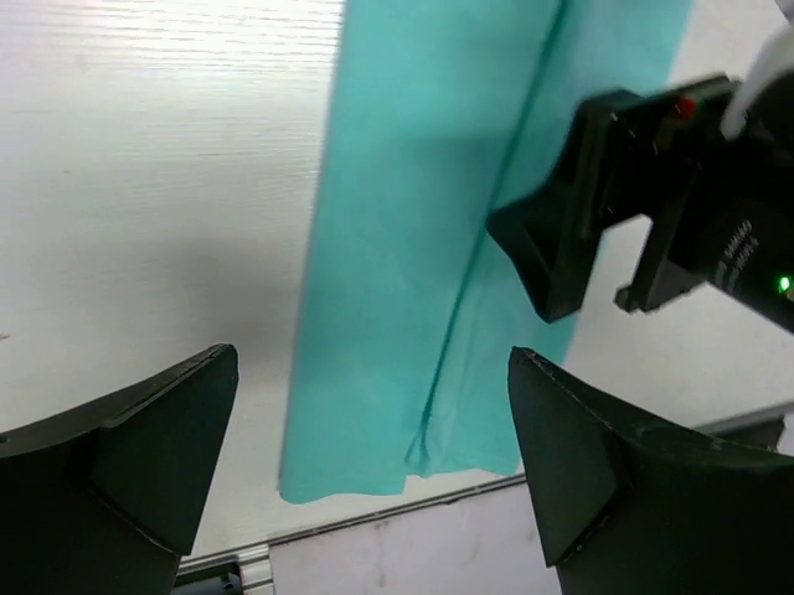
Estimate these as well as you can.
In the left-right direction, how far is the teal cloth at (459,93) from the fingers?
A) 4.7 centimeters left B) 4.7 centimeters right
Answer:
B
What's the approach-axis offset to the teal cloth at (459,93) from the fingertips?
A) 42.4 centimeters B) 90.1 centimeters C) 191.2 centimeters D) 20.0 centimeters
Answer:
D
